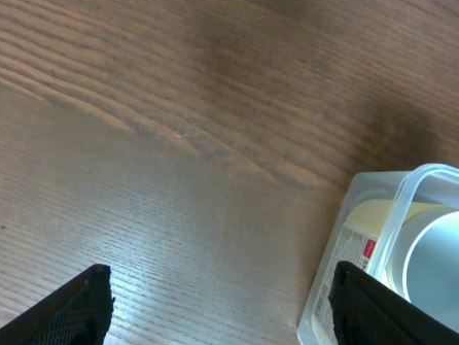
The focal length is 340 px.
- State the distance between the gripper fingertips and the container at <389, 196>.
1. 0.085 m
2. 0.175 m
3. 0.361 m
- 2.
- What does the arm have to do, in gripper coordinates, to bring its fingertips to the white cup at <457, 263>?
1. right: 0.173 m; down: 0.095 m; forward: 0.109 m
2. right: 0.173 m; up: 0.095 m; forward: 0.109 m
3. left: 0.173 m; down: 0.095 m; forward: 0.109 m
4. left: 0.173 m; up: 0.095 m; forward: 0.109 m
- 1.
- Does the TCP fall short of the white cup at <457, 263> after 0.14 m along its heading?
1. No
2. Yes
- 1.
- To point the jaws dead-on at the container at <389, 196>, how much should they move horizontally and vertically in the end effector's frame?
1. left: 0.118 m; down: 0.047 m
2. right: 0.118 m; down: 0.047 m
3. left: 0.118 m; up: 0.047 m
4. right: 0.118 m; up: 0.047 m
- 2.
